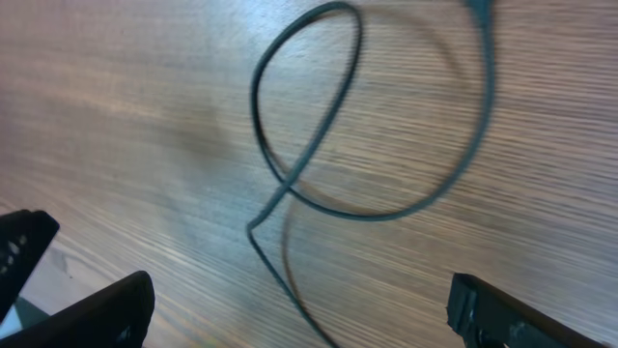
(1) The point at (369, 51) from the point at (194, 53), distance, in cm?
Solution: Close to 13.2 cm.
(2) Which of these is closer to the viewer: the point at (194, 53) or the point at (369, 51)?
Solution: Closer: the point at (369, 51)
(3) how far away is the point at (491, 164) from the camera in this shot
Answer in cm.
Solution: About 17.1 cm from the camera.
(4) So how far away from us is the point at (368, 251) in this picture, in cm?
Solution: It's 22.4 cm away.
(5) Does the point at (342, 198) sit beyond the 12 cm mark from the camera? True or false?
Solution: true
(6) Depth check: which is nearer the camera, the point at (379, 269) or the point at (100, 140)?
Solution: It looks like the point at (379, 269) is nearer.
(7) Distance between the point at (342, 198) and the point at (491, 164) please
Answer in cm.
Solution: Just about 9.3 cm.
